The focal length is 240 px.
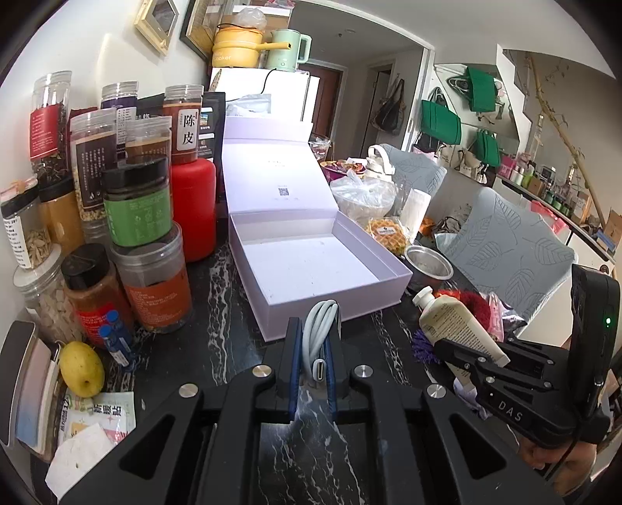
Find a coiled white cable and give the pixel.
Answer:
(319, 330)

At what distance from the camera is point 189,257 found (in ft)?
1.112

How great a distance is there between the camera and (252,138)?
1.603 feet

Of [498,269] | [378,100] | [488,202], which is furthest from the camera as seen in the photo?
[378,100]

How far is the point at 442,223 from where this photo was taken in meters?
1.918

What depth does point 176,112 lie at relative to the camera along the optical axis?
0.767ft

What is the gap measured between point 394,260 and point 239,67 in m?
1.064

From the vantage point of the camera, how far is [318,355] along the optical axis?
10.1 cm

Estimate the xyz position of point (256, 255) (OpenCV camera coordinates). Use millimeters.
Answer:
(-88, -12, 391)

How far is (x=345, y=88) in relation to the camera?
120.21 inches

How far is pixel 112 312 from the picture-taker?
0.168 metres

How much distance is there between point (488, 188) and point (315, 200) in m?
0.636

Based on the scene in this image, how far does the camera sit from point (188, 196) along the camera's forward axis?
0.289m

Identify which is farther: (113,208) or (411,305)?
(411,305)

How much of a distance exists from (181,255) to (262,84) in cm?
99.6

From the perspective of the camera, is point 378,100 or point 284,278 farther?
point 378,100

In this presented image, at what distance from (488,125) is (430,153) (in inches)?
43.07

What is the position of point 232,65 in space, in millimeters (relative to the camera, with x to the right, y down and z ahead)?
(-339, -870, 742)
